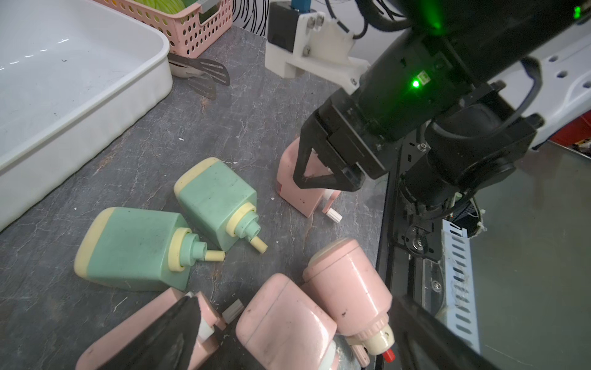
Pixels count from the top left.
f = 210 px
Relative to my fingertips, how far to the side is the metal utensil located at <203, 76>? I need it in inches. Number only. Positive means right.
-6.0

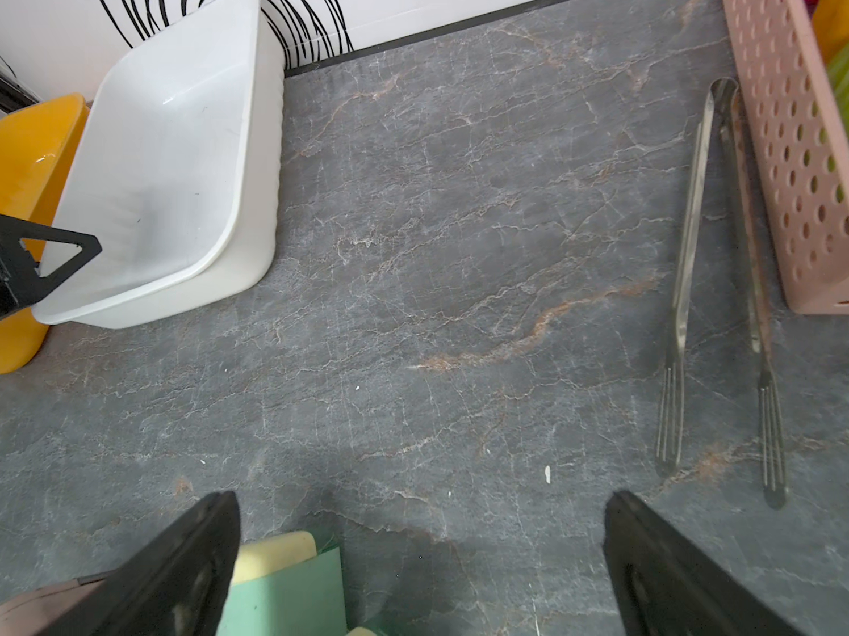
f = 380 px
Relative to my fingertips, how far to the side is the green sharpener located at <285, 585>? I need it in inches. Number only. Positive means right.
-2.7

